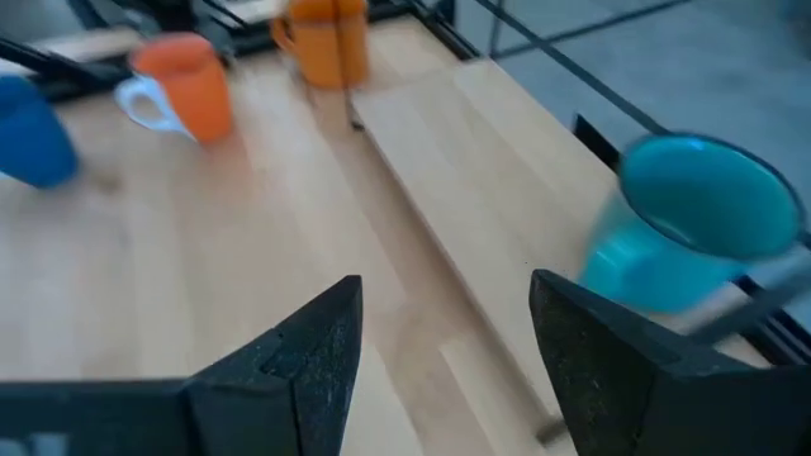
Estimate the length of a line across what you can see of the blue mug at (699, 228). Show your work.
Physical size ≈ 12.9 cm
Opposite edges: (666, 312), (732, 146)
Apparent size = sqrt((732 - 666)^2 + (312 - 146)^2) = 179 px
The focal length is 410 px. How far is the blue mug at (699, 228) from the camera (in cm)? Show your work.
Distance from the camera = focal length * physical size / apparent size = 410 * 12.9 / 179 = 29.5 cm
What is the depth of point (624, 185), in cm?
28.1
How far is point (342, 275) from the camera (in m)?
0.40
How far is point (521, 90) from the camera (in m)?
0.50
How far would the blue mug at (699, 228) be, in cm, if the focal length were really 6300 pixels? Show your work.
Distance from the camera = focal length * physical size / apparent size = 6300 * 12.9 / 179 = 454.0 cm
